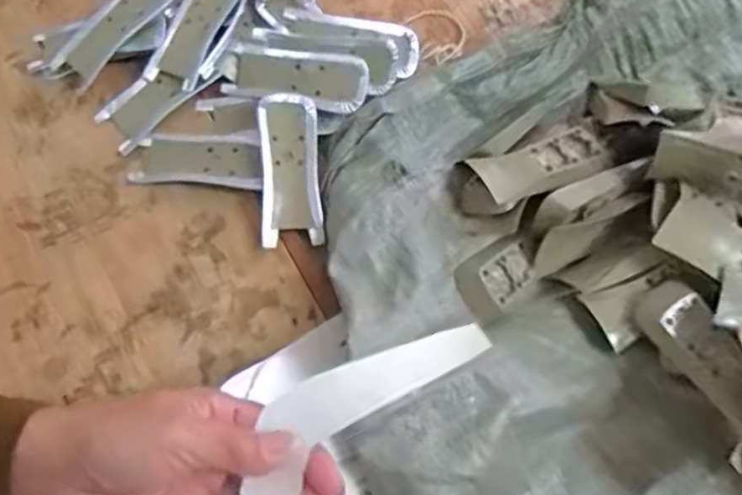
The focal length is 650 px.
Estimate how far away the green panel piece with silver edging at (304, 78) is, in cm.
54.1
